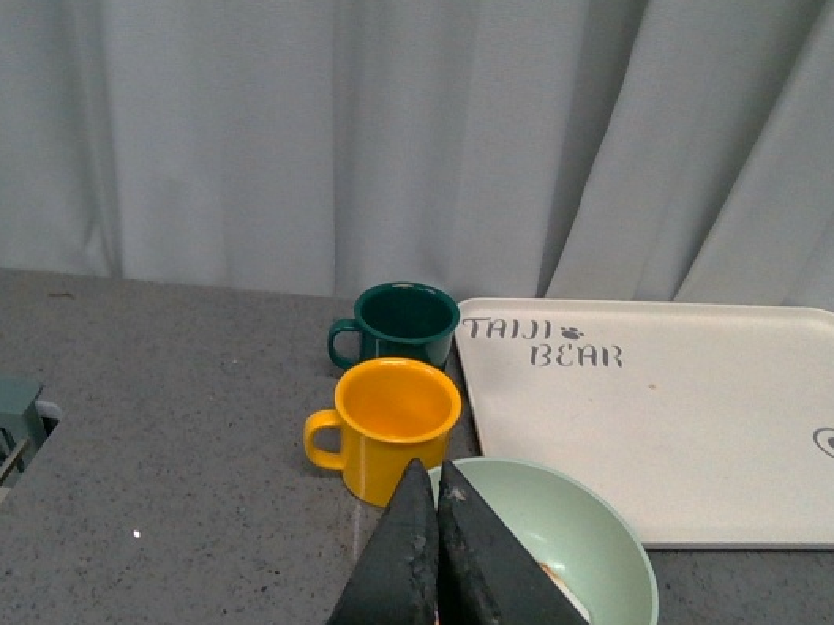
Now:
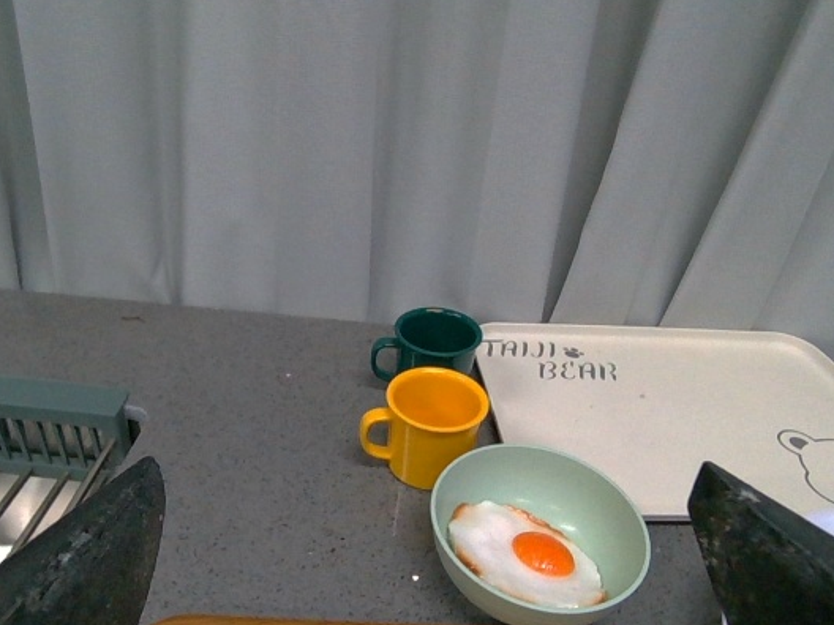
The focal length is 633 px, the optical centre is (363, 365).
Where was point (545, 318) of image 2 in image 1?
[540, 291]
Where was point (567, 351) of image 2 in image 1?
[565, 331]
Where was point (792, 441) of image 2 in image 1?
[831, 442]
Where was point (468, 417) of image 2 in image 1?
[434, 423]
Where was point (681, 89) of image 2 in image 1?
[710, 9]
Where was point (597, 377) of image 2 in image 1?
[600, 364]
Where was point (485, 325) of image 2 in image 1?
[468, 302]
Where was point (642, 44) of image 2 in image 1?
out of view
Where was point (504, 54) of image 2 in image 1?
out of view
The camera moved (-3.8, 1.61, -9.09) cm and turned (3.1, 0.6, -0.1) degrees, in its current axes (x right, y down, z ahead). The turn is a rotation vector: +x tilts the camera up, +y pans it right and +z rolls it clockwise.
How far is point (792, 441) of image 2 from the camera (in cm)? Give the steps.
Same point in image 1: (831, 442)
Lens distortion: small
Corrected for the turn = (831, 442) rotated by (-3.1, -0.6, 0.1) degrees = (824, 477)
Parallax in y = 477 − 441 = 36 px
Pixels from centre = 477 − 365 = 112 px
Depth = (focal length × move down − pixels from centre × move ahead) / parallax = (633 × 1.61 − 112 × (-9.09)) / 36 = (1019.13 − (-1018.08)) / 36 = 2037.21 / 36 = 56.6 cm
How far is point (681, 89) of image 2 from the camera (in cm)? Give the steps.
Same point in image 1: (710, 9)
Lens distortion: small
Corrected for the turn = (710, 9) rotated by (-3.1, -0.6, 0.1) degrees = (692, 55)
Parallax in y = 55 − 89 = -34 px
Pixels from centre = 55 − 365 = -310 px
Depth = (focal length × move down − pixels from centre × move ahead) / parallax = (633 × 1.61 − (-310) × (-9.09)) / (-34) = (1019.13 − 2817.9) / (-34) = -1798.77 / (-34) = 52.9 cm
